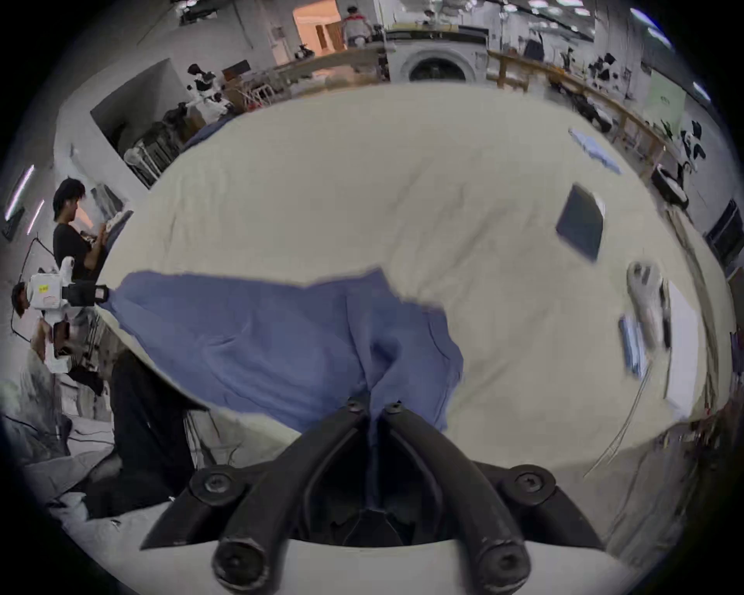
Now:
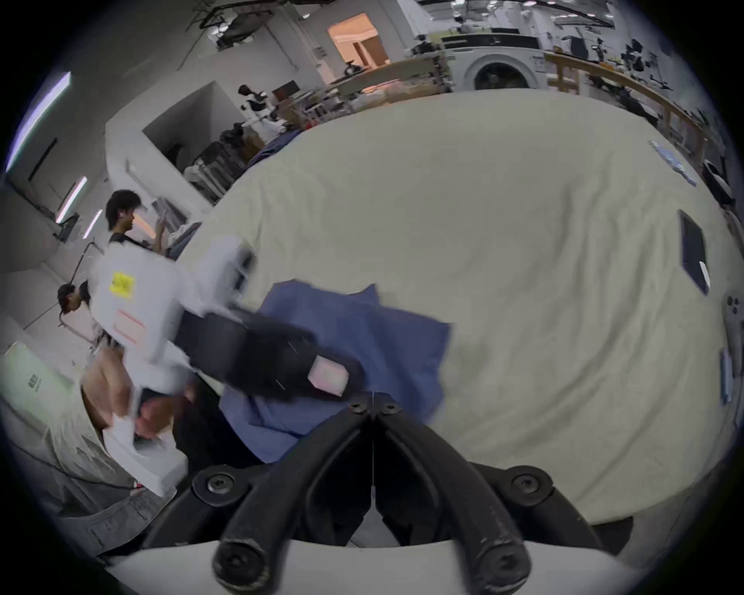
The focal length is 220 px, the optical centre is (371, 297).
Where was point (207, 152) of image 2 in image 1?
[149, 133]
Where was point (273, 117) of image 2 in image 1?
[217, 98]
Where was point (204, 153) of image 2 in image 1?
[145, 134]
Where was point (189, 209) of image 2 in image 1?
[125, 195]
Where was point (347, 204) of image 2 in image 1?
[234, 195]
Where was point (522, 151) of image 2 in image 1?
[388, 139]
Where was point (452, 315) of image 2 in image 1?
[272, 276]
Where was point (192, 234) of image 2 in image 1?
[124, 222]
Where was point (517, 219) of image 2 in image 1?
[347, 199]
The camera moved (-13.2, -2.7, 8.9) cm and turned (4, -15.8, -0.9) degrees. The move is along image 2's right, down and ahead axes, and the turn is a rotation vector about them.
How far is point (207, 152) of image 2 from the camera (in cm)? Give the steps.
Match in image 1: (149, 133)
Lens distortion: too large to triangulate
Estimated depth: about 293.7 cm
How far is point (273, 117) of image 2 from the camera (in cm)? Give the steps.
Match in image 1: (217, 98)
Lens distortion: too large to triangulate
Estimated depth: about 268.4 cm
